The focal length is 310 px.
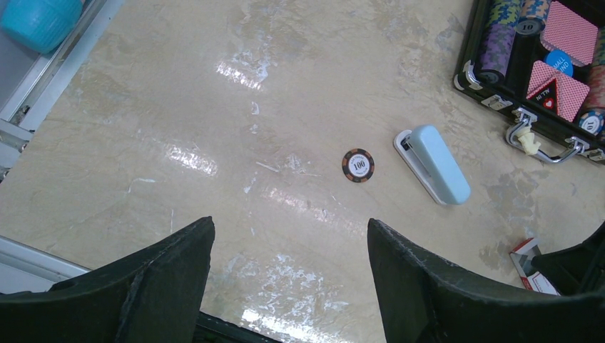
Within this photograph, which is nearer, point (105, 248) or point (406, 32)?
point (105, 248)

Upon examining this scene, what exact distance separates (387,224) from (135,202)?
0.897ft

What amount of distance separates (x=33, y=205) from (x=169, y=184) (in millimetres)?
116

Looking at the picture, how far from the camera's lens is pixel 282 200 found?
0.334 m

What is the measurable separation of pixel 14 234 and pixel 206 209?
6.44 inches

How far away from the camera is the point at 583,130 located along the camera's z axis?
1.332ft

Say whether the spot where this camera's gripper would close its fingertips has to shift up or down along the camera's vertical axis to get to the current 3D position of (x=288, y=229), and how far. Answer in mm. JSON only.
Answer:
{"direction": "down", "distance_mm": 36}

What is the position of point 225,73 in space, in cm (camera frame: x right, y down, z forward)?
(-8.9, -10.8, 33.0)

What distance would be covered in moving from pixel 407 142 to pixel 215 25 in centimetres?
25.2

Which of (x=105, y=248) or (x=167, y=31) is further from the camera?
(x=167, y=31)

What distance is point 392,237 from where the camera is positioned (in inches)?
4.44

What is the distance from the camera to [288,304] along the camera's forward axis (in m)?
0.325

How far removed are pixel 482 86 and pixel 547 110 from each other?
10.4 centimetres

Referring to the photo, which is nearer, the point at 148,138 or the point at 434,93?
the point at 148,138

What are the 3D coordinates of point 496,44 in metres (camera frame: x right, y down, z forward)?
(0.234, -0.160, 0.376)

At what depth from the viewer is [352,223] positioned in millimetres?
352

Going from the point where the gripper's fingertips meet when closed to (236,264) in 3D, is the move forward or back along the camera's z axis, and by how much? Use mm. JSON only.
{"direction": "forward", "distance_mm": 167}

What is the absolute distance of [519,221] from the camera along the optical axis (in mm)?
416

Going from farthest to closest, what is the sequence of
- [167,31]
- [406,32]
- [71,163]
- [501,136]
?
[501,136] → [406,32] → [167,31] → [71,163]

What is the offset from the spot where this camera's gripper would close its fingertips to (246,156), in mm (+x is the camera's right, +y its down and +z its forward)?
(-57, -43, 180)

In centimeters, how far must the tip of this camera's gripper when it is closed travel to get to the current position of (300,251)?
19.5

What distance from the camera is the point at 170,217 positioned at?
30.3 centimetres

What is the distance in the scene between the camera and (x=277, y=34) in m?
0.350

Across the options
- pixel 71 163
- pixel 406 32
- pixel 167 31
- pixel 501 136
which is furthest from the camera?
pixel 501 136

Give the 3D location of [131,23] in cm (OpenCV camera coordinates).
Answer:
(-18.0, -15.3, 31.0)

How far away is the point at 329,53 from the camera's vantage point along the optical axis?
1.196ft

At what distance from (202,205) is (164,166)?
0.054 metres
